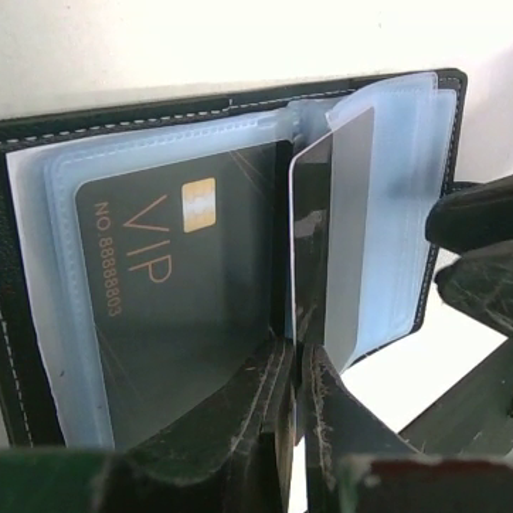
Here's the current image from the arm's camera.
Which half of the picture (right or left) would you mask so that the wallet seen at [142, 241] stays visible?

right

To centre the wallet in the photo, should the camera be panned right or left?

left

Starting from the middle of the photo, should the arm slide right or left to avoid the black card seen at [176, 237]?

right

